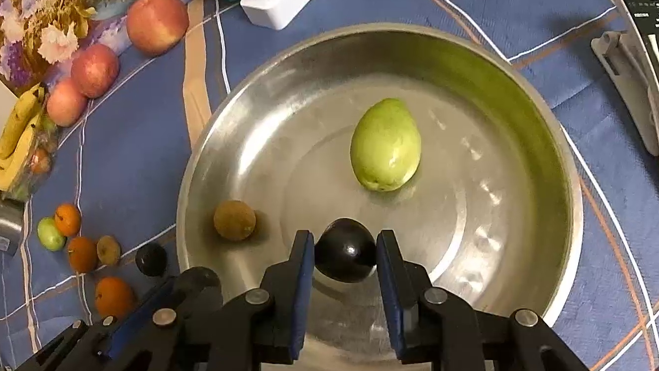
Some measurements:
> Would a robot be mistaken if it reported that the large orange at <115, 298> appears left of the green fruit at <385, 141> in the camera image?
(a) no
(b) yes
(a)
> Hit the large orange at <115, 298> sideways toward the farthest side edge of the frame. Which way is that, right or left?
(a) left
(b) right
(b)
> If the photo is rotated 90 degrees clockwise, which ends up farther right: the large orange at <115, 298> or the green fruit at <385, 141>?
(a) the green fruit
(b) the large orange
(a)
